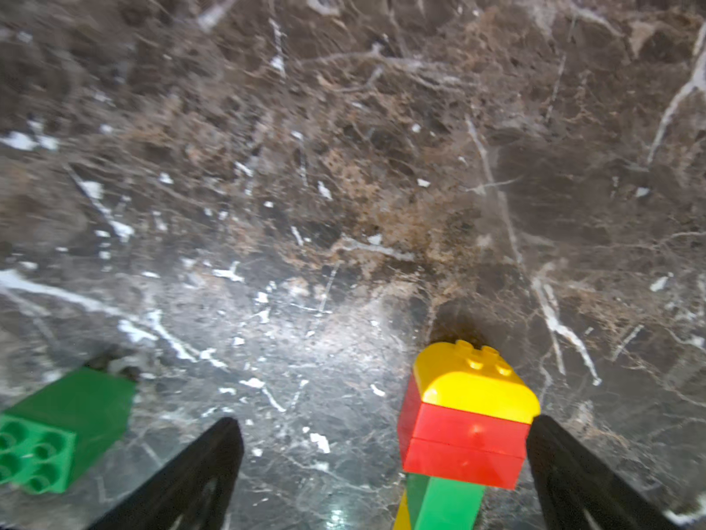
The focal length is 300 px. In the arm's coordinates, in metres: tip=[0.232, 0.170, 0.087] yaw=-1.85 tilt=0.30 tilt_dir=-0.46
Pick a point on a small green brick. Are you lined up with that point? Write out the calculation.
Small green brick: at (58, 429)
Going straight down, the gripper lands at: (379, 332)
Error right in the image ≈ -0.146 m
Error up in the image ≈ -0.025 m
Image right, in the arm's axes = (cos(yaw), sin(yaw)) = (cos(-1.85), sin(-1.85)) = (-0.276, -0.961)
Image up, in the arm's axes = (-sin(yaw), cos(yaw)) = (0.961, -0.276)
Move = error right * image right + error up * image up = -0.146 * (-0.276, -0.961) + (-0.025) * (0.961, -0.276) = (0.016, 0.147) m
Target = tip + move = (0.232, 0.170) + (0.016, 0.147) = (0.248, 0.317) m
Distance to move = sqrt(0.016^2 + 0.147^2) = 0.148 m
Lined up (within 0.02 m)? 0.148 >= 0.02, so no
